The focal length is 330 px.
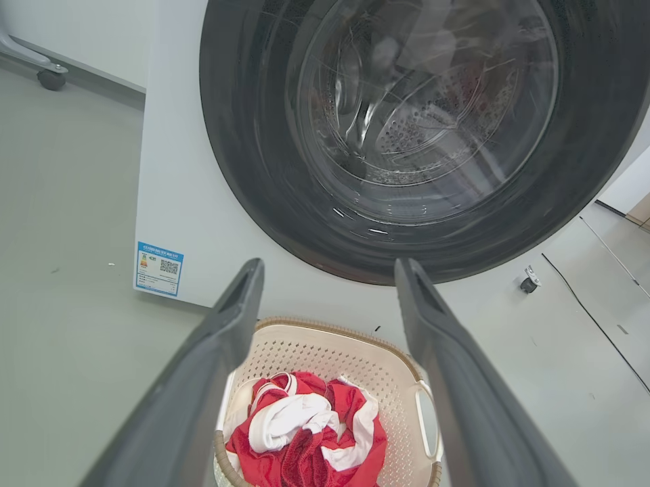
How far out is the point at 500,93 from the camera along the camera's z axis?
40.2cm

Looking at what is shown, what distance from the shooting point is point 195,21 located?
0.335 m

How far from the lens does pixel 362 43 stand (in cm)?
36.4

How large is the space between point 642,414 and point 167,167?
4.935ft

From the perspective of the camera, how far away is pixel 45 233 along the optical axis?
2.019 feet

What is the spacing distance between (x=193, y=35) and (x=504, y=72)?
1.140ft

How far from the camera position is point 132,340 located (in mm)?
534

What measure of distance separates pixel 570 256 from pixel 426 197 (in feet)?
5.620

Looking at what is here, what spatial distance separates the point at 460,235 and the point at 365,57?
10.53 inches

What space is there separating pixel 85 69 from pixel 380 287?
1180 mm

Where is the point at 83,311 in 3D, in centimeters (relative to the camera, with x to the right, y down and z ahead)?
(-40.1, 11.3, 53.5)

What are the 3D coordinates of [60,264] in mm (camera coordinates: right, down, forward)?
(-476, 38, 581)

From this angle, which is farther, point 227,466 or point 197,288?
point 197,288

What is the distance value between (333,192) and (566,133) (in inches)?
11.52

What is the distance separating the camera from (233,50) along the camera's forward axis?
12.85 inches

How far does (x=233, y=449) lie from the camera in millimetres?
416

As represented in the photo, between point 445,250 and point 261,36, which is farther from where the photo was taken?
point 445,250

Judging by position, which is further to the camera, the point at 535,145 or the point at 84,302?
the point at 84,302

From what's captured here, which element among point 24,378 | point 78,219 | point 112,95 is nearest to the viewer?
point 24,378

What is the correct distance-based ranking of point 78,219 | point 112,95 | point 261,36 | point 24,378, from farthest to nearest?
point 112,95 → point 78,219 → point 24,378 → point 261,36

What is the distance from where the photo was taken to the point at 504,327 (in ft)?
3.365

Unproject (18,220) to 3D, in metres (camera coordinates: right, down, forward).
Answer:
(-0.586, -0.046, 0.612)

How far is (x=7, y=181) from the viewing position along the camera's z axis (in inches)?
26.29
